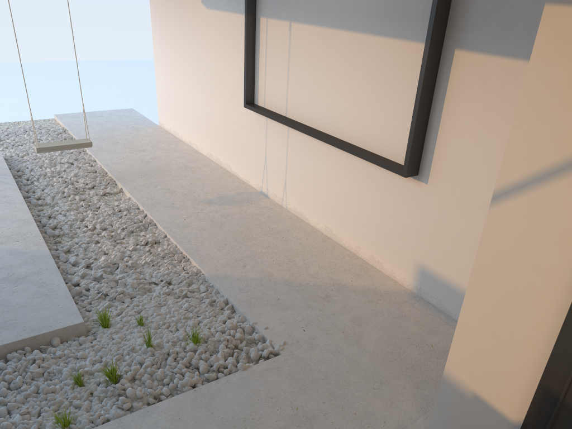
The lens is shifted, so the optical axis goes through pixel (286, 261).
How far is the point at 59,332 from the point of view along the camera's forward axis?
8.61 ft

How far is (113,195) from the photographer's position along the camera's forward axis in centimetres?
451

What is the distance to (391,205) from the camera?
3204 mm

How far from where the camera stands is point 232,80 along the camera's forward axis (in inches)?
180

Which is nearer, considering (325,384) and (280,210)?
(325,384)

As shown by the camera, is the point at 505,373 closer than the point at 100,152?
Yes

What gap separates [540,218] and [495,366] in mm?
581

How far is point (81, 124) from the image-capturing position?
6.31 m

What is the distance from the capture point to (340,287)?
323cm

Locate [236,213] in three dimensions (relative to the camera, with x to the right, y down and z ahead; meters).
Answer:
(-0.42, -0.40, 4.16)

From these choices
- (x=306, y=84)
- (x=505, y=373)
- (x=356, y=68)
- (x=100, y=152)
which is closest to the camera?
(x=505, y=373)

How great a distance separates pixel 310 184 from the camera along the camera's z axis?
12.8ft

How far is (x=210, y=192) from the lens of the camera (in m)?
4.53

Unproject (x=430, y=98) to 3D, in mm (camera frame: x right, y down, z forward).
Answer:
(798, -901, 2725)

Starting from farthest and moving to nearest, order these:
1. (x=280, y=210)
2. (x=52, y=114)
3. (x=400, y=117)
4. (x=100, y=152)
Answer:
(x=52, y=114) > (x=100, y=152) > (x=280, y=210) > (x=400, y=117)

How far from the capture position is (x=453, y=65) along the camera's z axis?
8.47 ft

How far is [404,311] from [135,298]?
5.44ft

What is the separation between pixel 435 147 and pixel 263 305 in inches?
53.7

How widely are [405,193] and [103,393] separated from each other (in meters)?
2.06

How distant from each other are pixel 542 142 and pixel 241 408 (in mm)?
1629

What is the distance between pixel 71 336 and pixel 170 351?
0.58m

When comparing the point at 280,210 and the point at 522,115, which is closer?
the point at 522,115

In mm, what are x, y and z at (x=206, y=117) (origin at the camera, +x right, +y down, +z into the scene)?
(-833, -1519, 5199)
